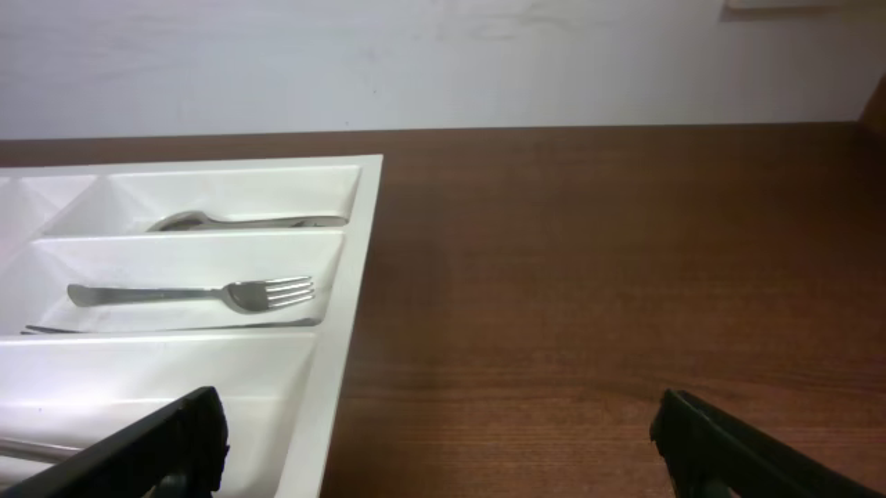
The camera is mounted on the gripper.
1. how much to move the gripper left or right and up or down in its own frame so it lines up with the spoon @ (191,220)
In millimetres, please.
left by 238 millimetres and down by 82 millimetres
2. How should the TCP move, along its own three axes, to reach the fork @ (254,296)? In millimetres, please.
left by 142 millimetres, down by 104 millimetres and forward by 221 millimetres
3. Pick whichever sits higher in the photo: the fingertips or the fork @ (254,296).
the fork @ (254,296)
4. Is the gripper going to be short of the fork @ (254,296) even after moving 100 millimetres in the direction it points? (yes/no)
yes
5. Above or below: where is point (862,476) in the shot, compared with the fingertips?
below
